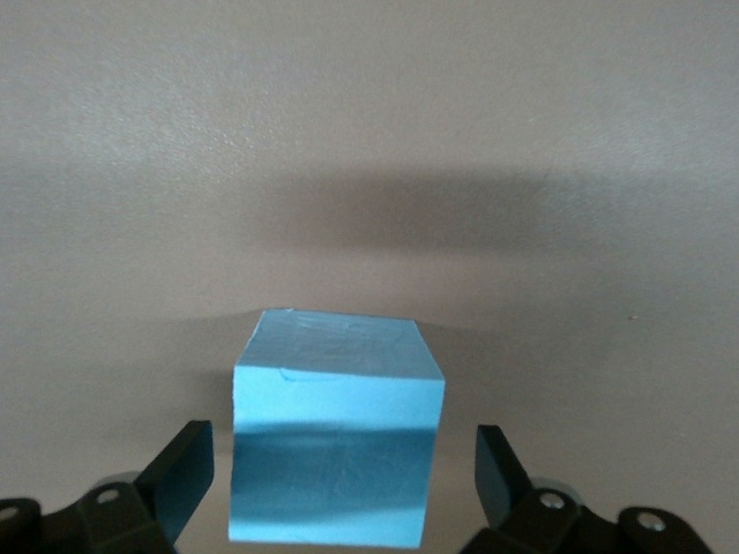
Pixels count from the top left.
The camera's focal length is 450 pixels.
Query: How far do you reckon the surface at x=485, y=319 is from the surface at x=624, y=353 in mm? Roughly is fine.
Result: Straight-line distance, the surface at x=485, y=319 to the surface at x=624, y=353: 67 mm.
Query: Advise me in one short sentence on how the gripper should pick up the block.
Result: Center the block between the two fingers, then close them gently on its opposite sides.
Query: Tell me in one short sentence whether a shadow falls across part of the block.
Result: Yes, a dark band of shadow crosses the block's front face.
Query: Give the 3D distance separating the blue block located at x=336, y=443 and the surface at x=129, y=287. Answer in mm. Roughly is fine.
Result: The distance from the blue block located at x=336, y=443 to the surface at x=129, y=287 is 108 mm.
Query: Find the depth of the blue block located at x=336, y=443. Answer in mm. Roughly is fine.
Result: As far as I can tell, the blue block located at x=336, y=443 is 125 mm from the camera.
Query: What's the distance to the surface at x=624, y=353 from the camera position in mm? Roughly is fine.
Result: From the lens, the surface at x=624, y=353 is about 198 mm away.
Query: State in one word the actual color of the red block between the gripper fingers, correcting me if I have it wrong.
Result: Blue
